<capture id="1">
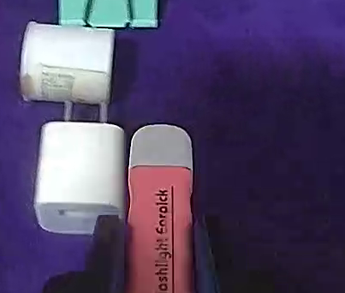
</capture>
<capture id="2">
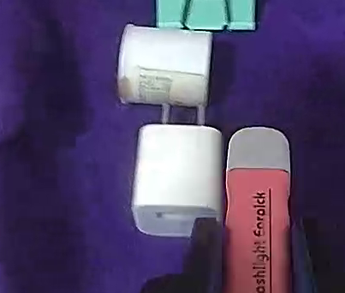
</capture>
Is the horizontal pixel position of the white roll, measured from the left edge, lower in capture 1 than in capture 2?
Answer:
yes
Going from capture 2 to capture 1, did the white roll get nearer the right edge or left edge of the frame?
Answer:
left edge
